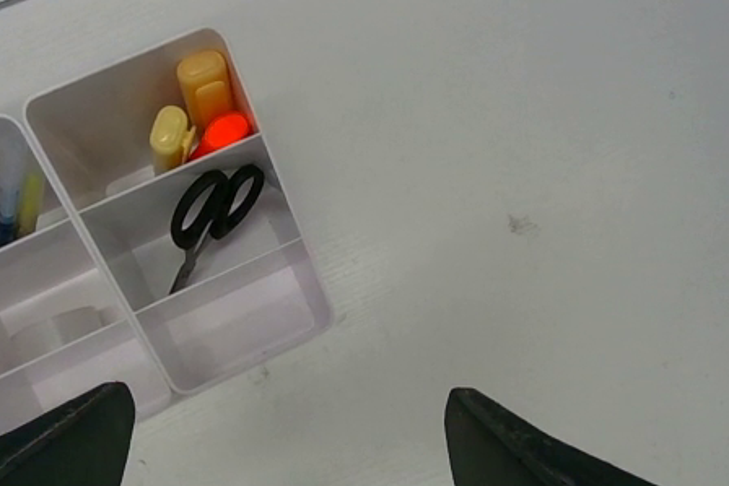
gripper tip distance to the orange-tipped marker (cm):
19.3
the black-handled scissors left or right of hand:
left
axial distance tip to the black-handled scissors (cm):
18.3
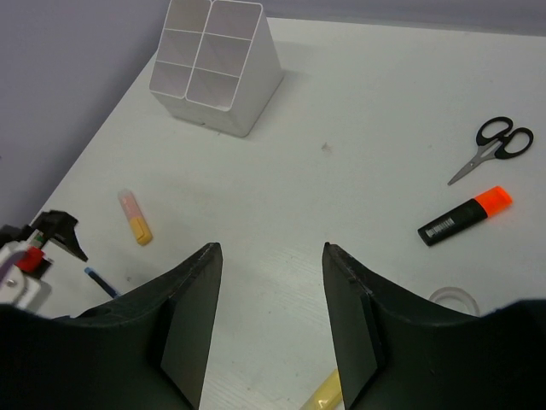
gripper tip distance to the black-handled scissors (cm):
39.2
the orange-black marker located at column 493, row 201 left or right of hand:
right
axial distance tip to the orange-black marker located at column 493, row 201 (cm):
17.0
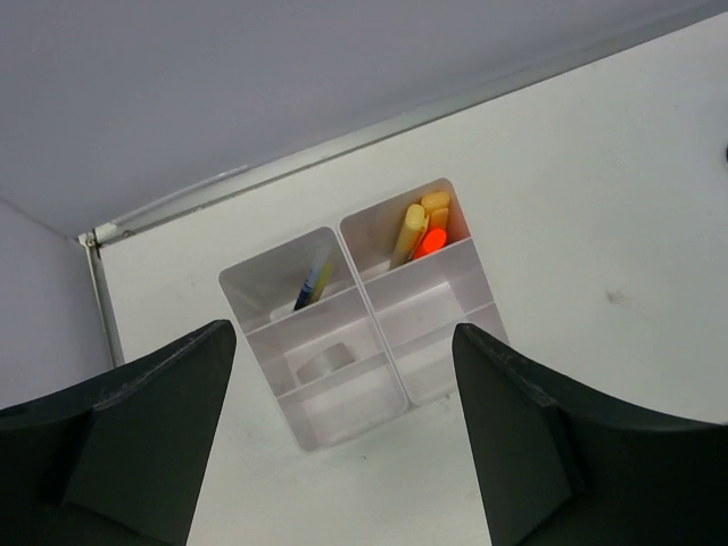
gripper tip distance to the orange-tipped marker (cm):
22.1
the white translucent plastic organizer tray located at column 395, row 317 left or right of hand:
right
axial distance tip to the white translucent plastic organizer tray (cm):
17.1
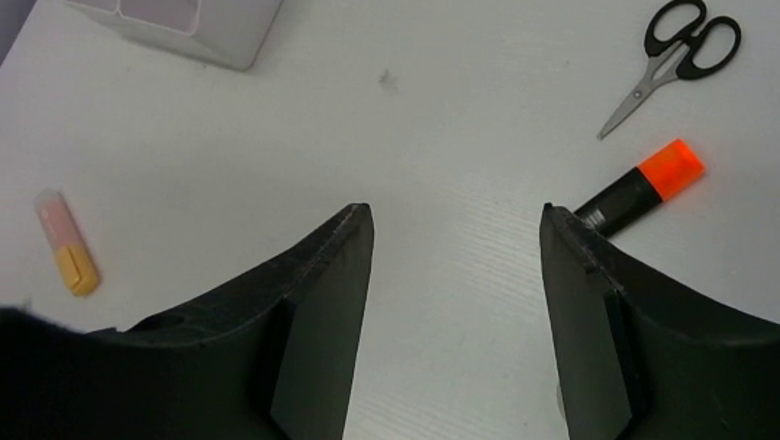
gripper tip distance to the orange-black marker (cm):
24.1
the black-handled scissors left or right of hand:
right
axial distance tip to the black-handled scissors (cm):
21.9
